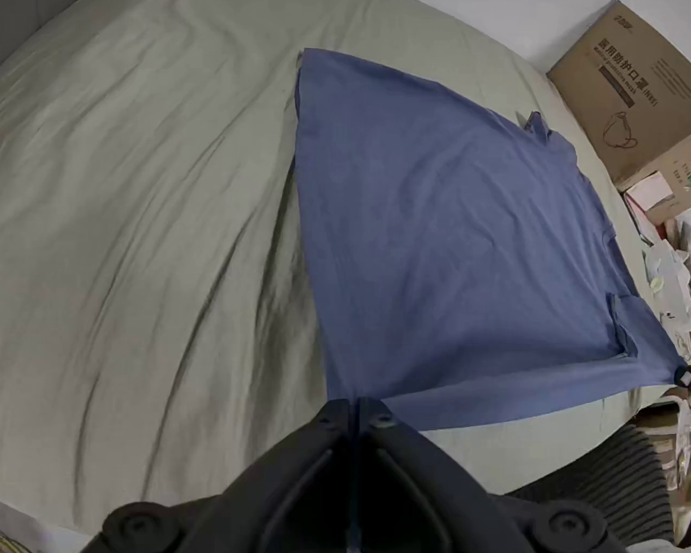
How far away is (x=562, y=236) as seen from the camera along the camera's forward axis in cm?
38.0

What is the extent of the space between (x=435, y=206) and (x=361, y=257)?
10.8 centimetres

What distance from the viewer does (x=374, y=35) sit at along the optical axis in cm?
44.1

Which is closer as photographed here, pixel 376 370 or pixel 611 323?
pixel 376 370

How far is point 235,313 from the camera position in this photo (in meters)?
0.204

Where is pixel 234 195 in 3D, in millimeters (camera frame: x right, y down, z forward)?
(-91, -67, 237)

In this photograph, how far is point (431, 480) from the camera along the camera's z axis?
6.0 centimetres

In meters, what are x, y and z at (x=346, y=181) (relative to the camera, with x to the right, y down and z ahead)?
(0.001, -0.088, 0.272)

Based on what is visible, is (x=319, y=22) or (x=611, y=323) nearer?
(x=611, y=323)

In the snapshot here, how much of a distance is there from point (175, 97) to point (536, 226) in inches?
18.27

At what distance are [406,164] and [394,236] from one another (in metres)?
0.097

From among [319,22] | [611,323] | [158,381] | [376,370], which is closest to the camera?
[158,381]

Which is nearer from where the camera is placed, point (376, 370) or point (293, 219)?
point (376, 370)

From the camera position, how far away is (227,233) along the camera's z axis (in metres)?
0.223

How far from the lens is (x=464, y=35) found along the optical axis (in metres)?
0.652

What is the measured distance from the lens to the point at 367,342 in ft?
0.728

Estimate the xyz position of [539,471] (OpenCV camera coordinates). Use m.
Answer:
(0.205, 0.208, 0.240)

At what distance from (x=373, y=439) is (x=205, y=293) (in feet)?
0.540

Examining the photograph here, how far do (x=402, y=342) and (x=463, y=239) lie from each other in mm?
134

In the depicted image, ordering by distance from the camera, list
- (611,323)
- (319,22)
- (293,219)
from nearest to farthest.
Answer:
(293,219), (611,323), (319,22)

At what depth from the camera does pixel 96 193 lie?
0.194m

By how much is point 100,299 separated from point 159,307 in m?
0.048

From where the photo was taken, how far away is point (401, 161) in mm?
308
